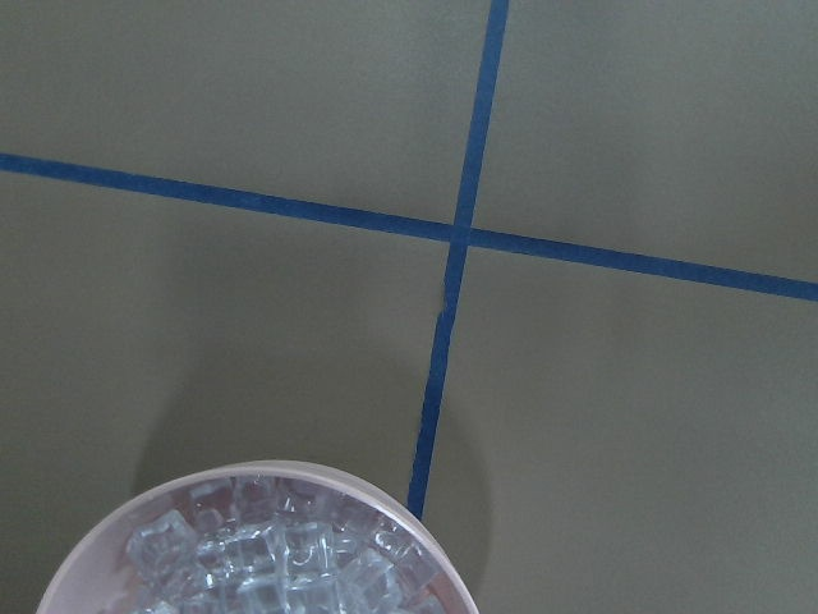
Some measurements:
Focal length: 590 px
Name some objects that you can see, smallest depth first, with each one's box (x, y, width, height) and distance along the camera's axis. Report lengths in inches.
- clear ice cube: [372, 517, 42, 46]; 10.9 in
- clear ice cube: [339, 549, 65, 65]; 11.0 in
- clear ice cube: [331, 495, 49, 42]; 11.1 in
- clear ice cube: [127, 509, 76, 92]; 11.2 in
- clear ice cube: [282, 522, 54, 61]; 11.2 in
- clear ice cube: [225, 526, 56, 50]; 11.3 in
- clear ice cube: [334, 532, 32, 37]; 11.4 in
- clear ice cube: [197, 535, 46, 52]; 11.4 in
- clear ice cube: [276, 478, 58, 44]; 11.5 in
- clear ice cube: [395, 544, 45, 55]; 11.5 in
- clear ice cube: [189, 478, 49, 55]; 11.6 in
- clear ice cube: [234, 476, 42, 48]; 11.7 in

